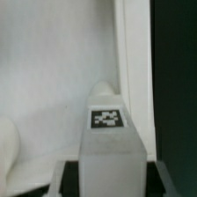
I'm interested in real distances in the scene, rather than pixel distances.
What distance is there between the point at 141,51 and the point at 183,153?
10.1 centimetres

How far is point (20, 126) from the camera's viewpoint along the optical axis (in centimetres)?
15.9

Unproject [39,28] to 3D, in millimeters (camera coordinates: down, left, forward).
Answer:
(-39, 62, 142)

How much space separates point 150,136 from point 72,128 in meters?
0.09

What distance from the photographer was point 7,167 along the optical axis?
0.479 feet

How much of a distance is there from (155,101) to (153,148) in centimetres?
3.4

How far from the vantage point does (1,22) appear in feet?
0.46

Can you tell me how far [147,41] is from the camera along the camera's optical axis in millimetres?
118

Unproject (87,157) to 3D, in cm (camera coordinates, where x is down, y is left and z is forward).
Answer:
(1.6, 0.6, 6.4)

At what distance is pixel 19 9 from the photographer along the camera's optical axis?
0.14 meters

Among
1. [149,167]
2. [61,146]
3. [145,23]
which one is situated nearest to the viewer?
[149,167]

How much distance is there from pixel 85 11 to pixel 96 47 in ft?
0.07

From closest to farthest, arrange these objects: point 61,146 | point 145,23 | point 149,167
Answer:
point 149,167, point 145,23, point 61,146

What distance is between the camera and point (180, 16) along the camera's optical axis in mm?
141

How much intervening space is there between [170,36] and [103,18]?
0.07 m

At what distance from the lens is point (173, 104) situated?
0.16 metres

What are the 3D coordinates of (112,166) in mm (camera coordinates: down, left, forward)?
(18, -6, 65)

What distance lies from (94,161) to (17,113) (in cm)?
13.0

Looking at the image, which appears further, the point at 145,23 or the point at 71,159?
the point at 71,159

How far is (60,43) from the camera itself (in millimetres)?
144

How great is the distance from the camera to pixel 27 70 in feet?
0.49

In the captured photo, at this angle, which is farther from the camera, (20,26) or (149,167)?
(20,26)
